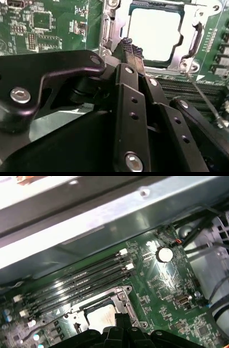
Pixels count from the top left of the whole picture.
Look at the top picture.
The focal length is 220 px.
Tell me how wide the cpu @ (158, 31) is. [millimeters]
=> I'd put it at 41 mm.
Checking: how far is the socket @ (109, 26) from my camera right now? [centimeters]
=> It's about 18.2 cm away.
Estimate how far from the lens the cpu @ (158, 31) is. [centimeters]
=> Looks like 17.9 cm.
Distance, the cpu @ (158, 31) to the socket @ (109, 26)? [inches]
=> Roughly 1.6 in in a straight line.
